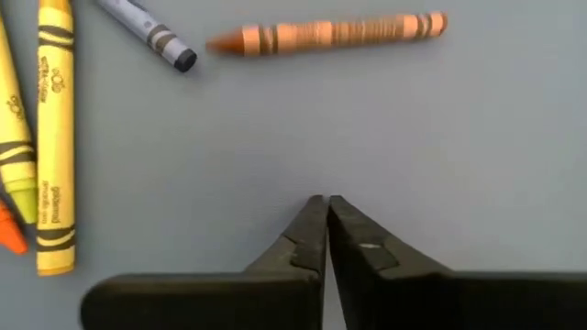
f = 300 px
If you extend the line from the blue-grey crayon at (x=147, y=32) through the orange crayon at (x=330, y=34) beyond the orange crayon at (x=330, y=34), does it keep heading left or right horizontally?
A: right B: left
A

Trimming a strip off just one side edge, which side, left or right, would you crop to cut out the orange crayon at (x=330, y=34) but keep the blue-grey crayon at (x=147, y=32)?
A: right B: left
A

